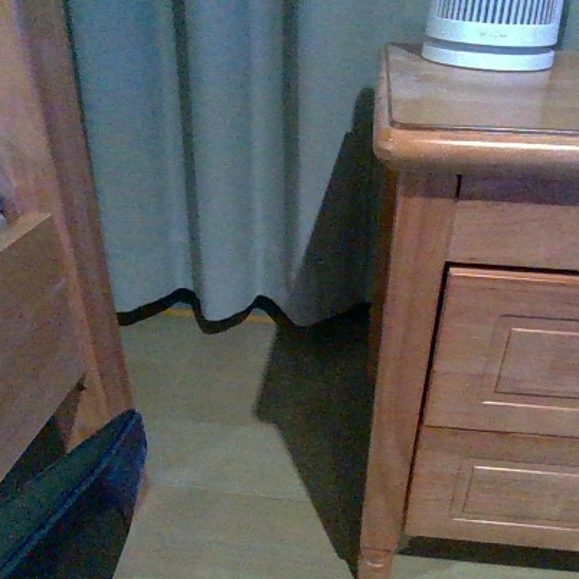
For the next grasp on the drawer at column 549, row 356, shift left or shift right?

right

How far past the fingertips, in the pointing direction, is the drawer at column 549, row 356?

26.7 cm

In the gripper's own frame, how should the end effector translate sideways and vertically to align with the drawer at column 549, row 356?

15.7 cm to the right, 16.4 cm down

